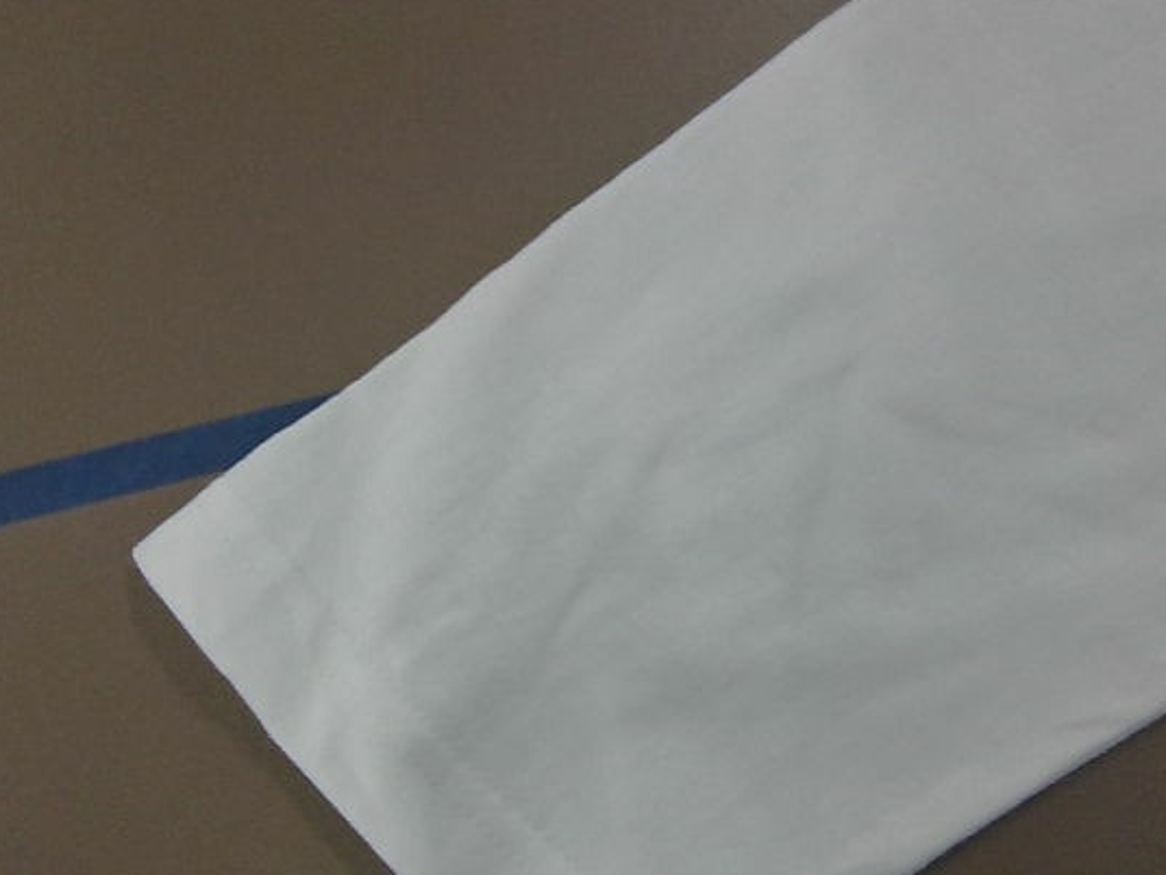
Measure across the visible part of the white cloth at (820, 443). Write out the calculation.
Physical size ≈ 14.1 cm
Opposite edges: (621, 177), (1065, 771)
Size in the image = sqrt((1065 - 621)^2 + (771 - 177)^2) = 742 px
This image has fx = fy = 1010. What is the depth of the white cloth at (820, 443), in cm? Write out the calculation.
Distance from the camera = focal length * physical size / size in the image = 1010 * 14.1 / 742 = 19.2 cm
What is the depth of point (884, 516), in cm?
19.2
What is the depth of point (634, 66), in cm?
21.2
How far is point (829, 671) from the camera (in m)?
0.185
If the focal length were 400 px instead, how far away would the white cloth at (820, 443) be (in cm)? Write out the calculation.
Distance from the camera = focal length * physical size / size in the image = 400 * 14.1 / 742 = 7.6 cm
